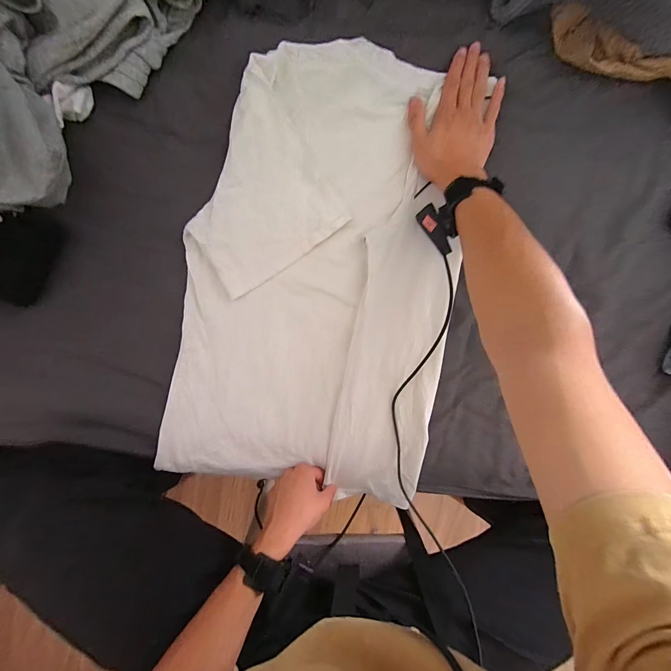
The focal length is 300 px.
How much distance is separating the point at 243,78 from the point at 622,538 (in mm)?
567

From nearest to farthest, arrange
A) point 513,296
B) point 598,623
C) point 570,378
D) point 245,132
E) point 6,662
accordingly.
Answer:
point 598,623, point 570,378, point 513,296, point 245,132, point 6,662

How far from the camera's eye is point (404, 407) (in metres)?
0.490

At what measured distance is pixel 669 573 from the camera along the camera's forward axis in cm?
15.3

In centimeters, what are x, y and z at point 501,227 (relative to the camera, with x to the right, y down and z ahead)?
(17.2, -11.1, 31.5)

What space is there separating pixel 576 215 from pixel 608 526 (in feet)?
1.501

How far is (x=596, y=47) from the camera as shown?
418 mm

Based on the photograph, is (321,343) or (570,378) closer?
(570,378)

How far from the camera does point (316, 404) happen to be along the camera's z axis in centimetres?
49.4

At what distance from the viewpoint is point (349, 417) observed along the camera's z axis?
1.601 ft

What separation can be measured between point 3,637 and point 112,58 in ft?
5.785

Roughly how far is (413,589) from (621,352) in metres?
0.487

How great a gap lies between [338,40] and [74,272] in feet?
1.749

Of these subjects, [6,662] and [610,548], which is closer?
[610,548]

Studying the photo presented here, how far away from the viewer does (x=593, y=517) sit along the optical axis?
18.1 centimetres

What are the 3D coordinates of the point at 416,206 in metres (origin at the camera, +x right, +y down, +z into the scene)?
(0.120, -0.190, 0.449)

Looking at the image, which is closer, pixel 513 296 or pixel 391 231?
pixel 513 296

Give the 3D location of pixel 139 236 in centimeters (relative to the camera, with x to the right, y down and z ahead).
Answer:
(-35.2, -17.8, 54.7)

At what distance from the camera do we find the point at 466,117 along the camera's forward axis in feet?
1.385

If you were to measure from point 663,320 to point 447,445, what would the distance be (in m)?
0.400

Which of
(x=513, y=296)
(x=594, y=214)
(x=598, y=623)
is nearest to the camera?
(x=598, y=623)

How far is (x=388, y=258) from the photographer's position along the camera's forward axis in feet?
1.473

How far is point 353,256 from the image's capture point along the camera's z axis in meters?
0.453
